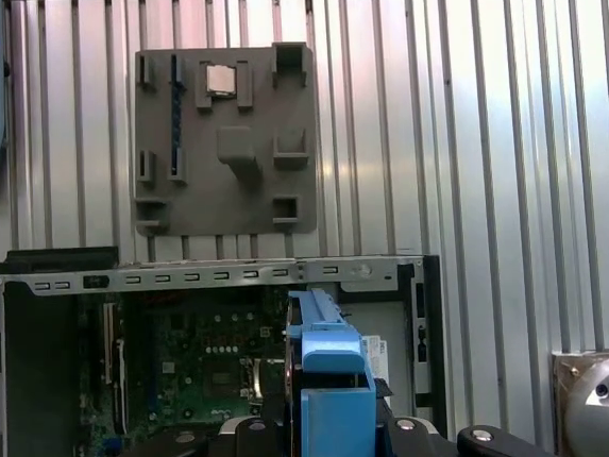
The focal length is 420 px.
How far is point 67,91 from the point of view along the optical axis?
49.3 centimetres

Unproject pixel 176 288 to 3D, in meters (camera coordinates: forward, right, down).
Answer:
(0.312, -0.095, 0.045)

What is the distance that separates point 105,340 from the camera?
0.451 m

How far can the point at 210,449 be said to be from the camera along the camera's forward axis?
0.106 metres

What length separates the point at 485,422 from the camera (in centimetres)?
48.7

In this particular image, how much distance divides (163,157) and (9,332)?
238 mm

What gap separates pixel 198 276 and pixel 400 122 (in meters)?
0.315

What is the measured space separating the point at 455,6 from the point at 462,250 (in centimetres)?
29.4

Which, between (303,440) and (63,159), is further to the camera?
(63,159)

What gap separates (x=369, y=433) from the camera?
0.115 meters

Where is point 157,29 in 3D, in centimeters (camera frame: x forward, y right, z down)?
(50.0, -17.5, -23.8)

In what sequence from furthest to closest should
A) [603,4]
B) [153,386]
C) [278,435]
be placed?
1. [603,4]
2. [153,386]
3. [278,435]

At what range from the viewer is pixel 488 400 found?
0.489 m

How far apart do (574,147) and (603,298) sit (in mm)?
183

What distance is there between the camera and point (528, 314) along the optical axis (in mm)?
495

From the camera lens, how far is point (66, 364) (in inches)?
17.02

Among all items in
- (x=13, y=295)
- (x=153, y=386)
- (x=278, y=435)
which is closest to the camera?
(x=278, y=435)

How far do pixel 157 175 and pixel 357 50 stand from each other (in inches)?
10.95

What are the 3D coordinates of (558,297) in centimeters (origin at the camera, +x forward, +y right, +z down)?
(49.8, 30.0, 8.1)

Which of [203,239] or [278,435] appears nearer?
[278,435]

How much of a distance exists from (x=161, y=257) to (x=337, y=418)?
0.410 meters

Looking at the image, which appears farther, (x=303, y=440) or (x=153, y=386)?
(x=153, y=386)

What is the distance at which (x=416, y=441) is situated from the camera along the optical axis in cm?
10.3
